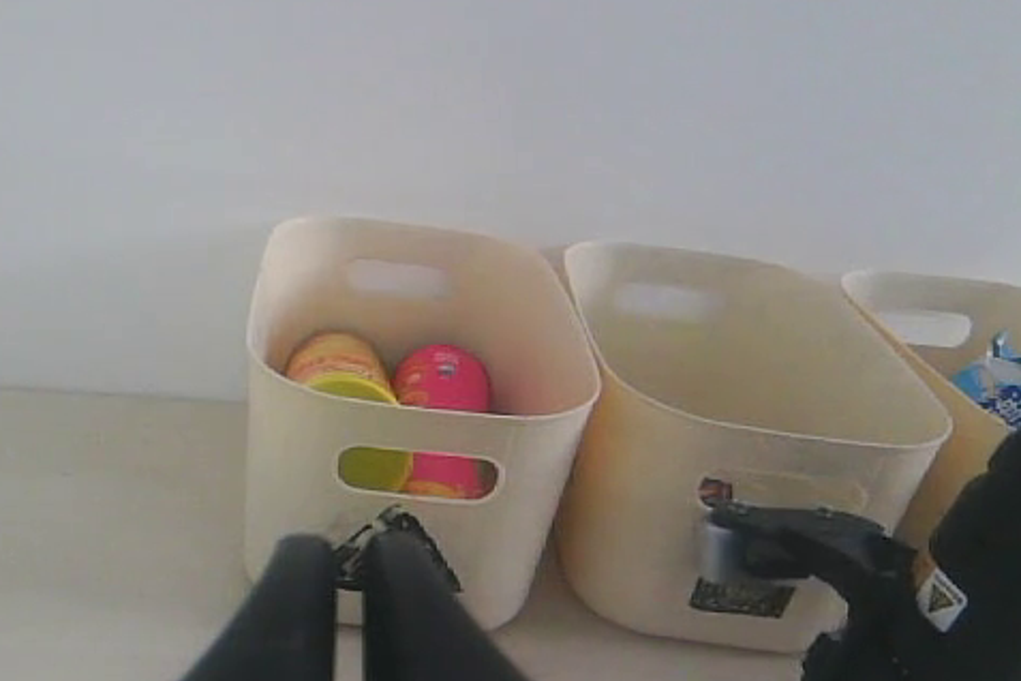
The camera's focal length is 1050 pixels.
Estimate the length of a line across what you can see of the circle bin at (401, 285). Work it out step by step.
True span ≈ 15.9 cm
Edge pixels: (248, 381), (575, 450)
Apparent span = √((575 - 248)² + (450 - 381)²) = 334 px
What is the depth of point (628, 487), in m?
0.55
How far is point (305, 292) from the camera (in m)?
0.69
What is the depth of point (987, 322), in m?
0.73
